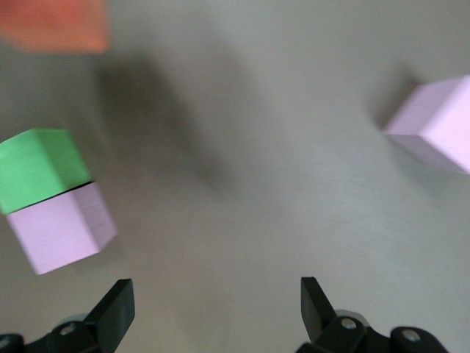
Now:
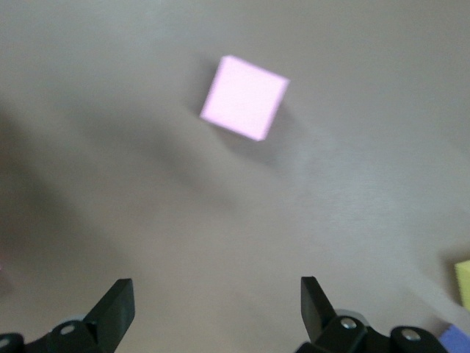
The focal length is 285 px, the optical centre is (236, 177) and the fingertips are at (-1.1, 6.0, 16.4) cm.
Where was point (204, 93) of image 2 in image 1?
[394, 102]
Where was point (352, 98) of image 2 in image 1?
out of view
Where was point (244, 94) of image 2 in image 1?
out of view
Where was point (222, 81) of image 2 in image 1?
[459, 103]
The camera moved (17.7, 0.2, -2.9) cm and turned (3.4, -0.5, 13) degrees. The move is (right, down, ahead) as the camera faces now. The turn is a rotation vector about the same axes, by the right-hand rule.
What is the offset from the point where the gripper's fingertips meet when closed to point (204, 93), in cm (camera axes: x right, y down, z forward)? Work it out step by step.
In image 1: (394, 102)
Lens distortion: small
Corrected for the turn = (394, 102) rotated by (-3.4, 0.5, -13) degrees = (376, 86)
Disparity in x = 376 - 204 = 172 px
Pixels from centre = 376 - 236 = 140 px
Depth = (focal length * move right - pixels from centre * move ahead) / disparity = (285 * 17.7 - 140 * (-2.9)) / 172 = (5044.5 - (-406)) / 172 = 5450.5 / 172 = 31.7 cm
Right of the camera = (x - centre x) * depth / focal length = (204 - 236) * 31.7 / 285 = -3.6 cm
Down from the camera = (y - centre y) * depth / focal length = (93 - 177) * 31.7 / 285 = -9.3 cm
Offset = (right, down, depth) - fingertips = (-3.6, -9.3, 31.7) - (-1.1, 6.0, 16.4) = (-2.5, -15.3, 15.3) cm
If I closed now, would that point be between the fingertips? no
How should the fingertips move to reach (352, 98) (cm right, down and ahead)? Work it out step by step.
In image 1: out of view, so can't triangulate
Depth by eye: about 31.7 cm
Right of the camera = (x - centre x) * depth / focal length = (352 - 236) * 31.7 / 285 = 12.9 cm
Down from the camera = (y - centre y) * depth / focal length = (98 - 177) * 31.7 / 285 = -8.8 cm
Offset = (right, down, depth) - fingertips = (12.9, -8.8, 31.7) - (-1.1, 6.0, 16.4) = (14.0, -14.8, 15.3) cm
If I closed now, would that point be between the fingertips? no
